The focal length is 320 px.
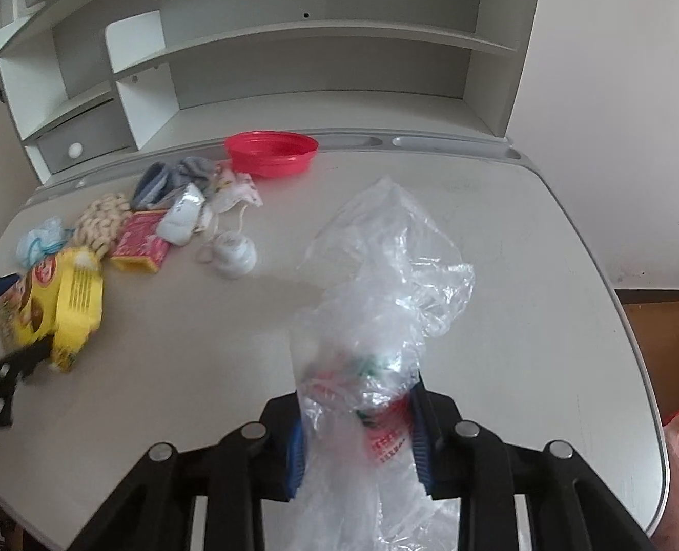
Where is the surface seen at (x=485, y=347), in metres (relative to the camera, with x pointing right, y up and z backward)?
(0.085, -0.041, -0.166)

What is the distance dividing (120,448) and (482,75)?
55.7 centimetres

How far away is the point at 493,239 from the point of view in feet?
0.727

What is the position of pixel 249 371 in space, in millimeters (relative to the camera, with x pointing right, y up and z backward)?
(-50, -52, -162)

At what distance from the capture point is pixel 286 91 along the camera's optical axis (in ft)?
1.446

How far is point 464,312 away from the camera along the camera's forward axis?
18.1 centimetres

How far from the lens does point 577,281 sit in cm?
19.3

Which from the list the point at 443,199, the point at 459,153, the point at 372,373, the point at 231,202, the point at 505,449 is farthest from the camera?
the point at 459,153

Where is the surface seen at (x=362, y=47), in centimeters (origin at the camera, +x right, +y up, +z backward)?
(2.8, 34.7, -38.4)

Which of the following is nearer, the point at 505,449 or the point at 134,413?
the point at 505,449

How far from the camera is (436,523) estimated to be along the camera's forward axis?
0.314 feet

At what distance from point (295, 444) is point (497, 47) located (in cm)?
40.0

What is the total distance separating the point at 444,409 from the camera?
8.2 cm

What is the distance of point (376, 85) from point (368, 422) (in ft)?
1.622

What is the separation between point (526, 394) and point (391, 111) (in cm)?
37.3

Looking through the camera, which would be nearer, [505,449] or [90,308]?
[505,449]

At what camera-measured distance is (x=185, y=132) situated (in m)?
0.371

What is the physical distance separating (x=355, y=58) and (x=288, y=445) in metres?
0.500

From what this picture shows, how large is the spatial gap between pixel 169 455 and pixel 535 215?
0.303 m

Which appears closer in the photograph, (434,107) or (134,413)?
(134,413)

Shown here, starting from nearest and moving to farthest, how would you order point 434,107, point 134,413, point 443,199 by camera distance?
point 134,413 → point 443,199 → point 434,107

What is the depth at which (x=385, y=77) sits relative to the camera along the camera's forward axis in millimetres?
422

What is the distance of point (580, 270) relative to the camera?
0.201 m
